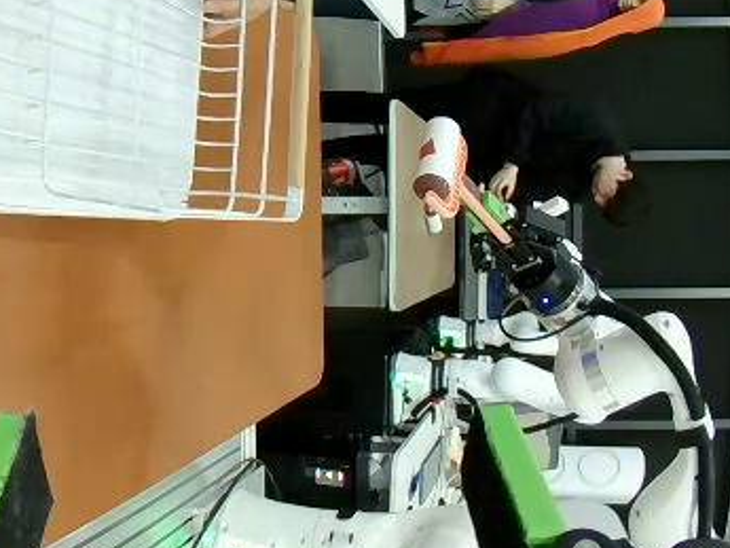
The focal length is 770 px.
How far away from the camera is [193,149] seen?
77.7 cm

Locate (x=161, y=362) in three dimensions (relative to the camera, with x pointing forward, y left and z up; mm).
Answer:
(740, 199, -90)

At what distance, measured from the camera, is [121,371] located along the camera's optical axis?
2.183ft

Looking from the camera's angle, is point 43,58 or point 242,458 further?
point 242,458

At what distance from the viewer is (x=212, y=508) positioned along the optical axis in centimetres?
107.3

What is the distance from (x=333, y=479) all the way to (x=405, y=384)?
1.411 feet

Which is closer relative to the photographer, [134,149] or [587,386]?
[134,149]

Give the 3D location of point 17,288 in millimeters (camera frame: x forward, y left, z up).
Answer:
(523, 253, -14)

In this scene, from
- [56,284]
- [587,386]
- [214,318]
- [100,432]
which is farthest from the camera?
[587,386]

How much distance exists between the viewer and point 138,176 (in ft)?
2.22

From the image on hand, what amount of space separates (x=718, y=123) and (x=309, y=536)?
318.5 centimetres

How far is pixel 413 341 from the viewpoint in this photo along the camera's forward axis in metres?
2.18

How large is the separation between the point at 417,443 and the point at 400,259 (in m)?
0.58

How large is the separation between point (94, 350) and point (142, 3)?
1.084 ft

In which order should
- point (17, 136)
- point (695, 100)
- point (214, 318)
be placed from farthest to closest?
point (695, 100)
point (214, 318)
point (17, 136)

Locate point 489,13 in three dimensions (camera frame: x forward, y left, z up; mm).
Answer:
(3009, -535, 1052)

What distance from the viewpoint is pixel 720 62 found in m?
3.44

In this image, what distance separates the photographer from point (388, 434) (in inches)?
80.63

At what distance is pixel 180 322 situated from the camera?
777mm

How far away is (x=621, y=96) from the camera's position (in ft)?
11.79

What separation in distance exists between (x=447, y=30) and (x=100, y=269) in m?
2.72

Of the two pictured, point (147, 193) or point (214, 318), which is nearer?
point (147, 193)

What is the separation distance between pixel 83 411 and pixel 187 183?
0.884ft
